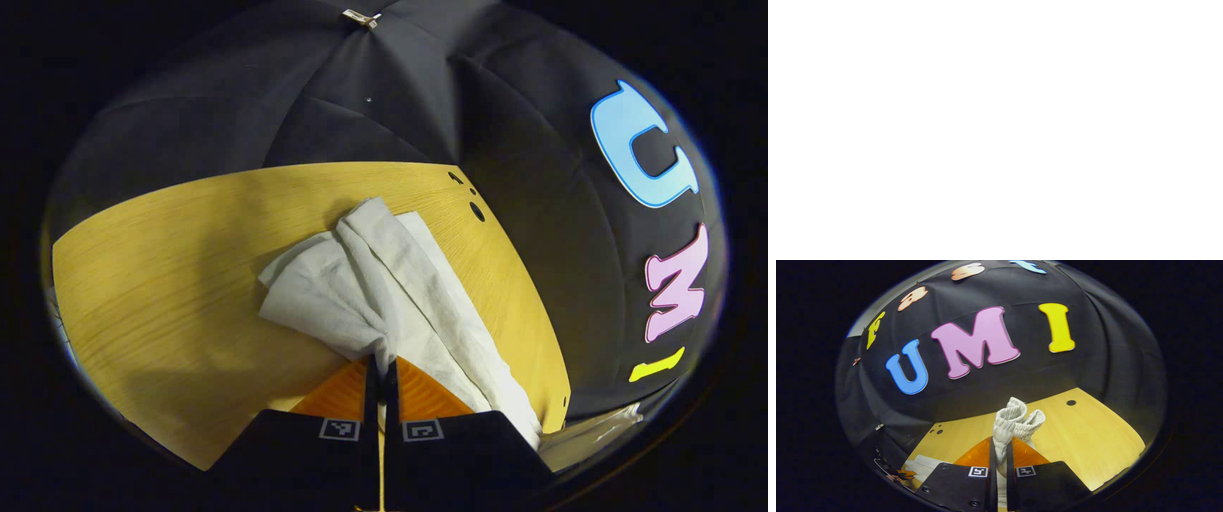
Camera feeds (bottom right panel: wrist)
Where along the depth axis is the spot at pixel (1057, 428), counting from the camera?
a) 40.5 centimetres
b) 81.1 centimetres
a)
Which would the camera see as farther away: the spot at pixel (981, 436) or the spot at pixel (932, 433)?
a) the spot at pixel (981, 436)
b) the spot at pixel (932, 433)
b)
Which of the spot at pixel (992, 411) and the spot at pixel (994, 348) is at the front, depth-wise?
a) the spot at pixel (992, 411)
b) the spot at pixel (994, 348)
b)
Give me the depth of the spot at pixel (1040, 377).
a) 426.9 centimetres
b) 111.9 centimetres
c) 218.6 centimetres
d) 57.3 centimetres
d)
